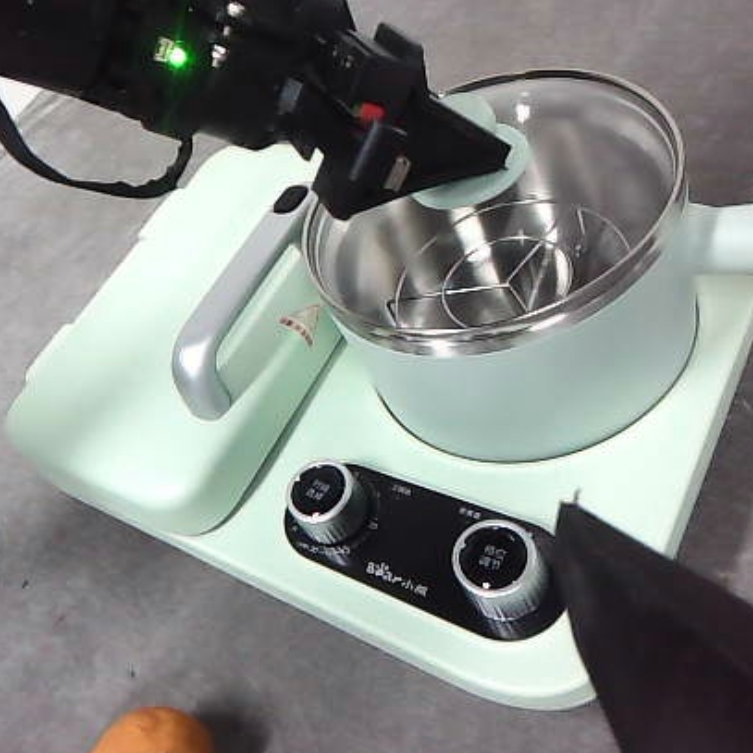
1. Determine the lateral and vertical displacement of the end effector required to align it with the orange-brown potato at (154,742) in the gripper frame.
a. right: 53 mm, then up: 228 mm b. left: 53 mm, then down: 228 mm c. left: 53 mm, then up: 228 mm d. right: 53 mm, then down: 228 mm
b
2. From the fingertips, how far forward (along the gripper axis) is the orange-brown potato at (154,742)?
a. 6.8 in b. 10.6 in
a
